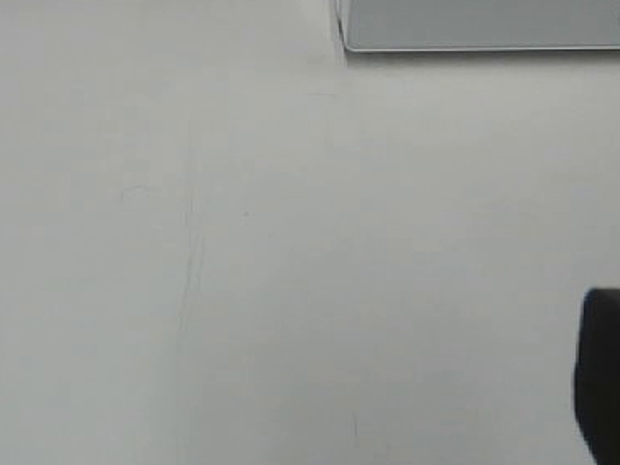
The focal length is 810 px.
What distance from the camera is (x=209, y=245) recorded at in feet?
1.494

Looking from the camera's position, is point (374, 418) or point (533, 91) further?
point (533, 91)

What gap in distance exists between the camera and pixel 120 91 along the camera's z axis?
1.737ft

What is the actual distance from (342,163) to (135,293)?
14.9cm

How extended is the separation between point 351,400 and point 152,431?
0.096 meters

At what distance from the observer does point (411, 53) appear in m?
0.556

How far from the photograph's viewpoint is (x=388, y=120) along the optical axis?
0.519m

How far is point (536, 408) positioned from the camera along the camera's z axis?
40.4cm

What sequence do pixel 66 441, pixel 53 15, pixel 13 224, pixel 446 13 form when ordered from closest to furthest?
pixel 66 441 → pixel 13 224 → pixel 446 13 → pixel 53 15

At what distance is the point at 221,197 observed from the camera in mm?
477

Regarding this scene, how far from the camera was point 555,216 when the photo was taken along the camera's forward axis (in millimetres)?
475

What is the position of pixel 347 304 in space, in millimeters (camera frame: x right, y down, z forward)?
(20, 38, 435)

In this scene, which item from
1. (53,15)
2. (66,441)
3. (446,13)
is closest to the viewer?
(66,441)

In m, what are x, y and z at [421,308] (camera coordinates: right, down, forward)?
(0.059, 0.039, 0.436)

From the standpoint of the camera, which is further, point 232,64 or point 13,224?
point 232,64

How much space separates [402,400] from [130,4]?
0.357 m

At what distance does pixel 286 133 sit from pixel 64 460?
233 millimetres

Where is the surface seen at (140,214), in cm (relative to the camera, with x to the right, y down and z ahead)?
(-9.8, -1.0, 46.7)

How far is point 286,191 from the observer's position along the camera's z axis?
0.481m

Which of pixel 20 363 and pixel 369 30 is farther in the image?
pixel 369 30

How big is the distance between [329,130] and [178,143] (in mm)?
96

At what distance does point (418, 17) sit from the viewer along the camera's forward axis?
510 millimetres

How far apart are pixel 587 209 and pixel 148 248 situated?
253 millimetres
